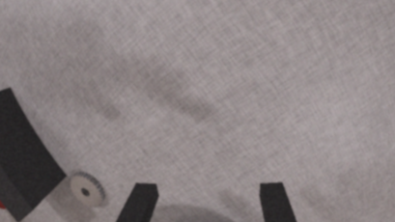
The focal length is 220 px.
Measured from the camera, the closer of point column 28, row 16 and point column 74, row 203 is point column 28, row 16.
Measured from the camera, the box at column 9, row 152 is 0.160 metres away.
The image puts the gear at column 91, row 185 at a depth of 0.199 metres.
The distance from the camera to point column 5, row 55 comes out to 0.180 metres.
